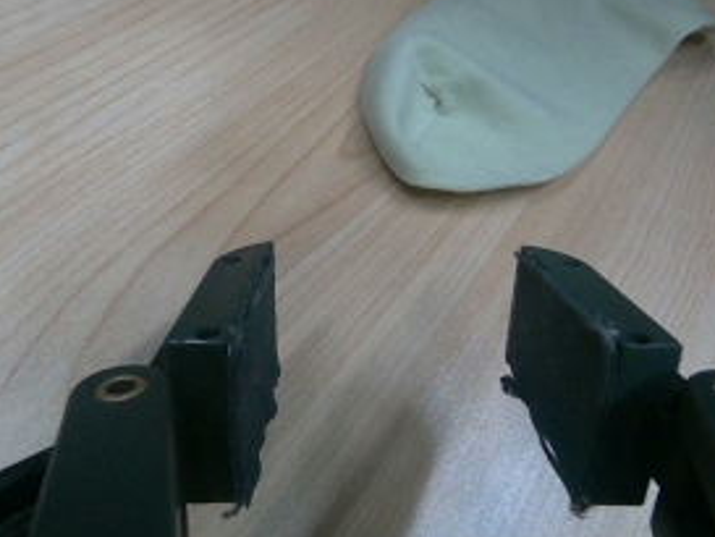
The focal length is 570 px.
Point column 14, row 399 and point column 58, row 310: distance? Answer in centimeters. Answer in JSON. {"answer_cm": 1.9}
Is point column 417, row 184 nearer the camera than point column 58, row 310, or is it the reverse? Answer in JSON. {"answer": "point column 58, row 310"}
Where along the depth axis is point column 580, row 218, counting from the camera? Answer in centimeters. Answer in JSON. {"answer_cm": 16.4}
What's the camera depth reading for point column 14, row 399? Answer in centimeters. Answer in JSON. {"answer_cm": 10.1}
Along the viewing direction, how far away is point column 619, row 184? Answer in centimeters. Answer in JSON. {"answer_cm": 17.7}
How much is the distance from point column 619, row 184 to point column 551, row 32? Answer in centimeters. Answer in JSON. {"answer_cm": 6.7}
Given point column 551, row 32 and point column 333, row 192, return the one closer to the camera. Answer in JSON. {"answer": "point column 333, row 192"}
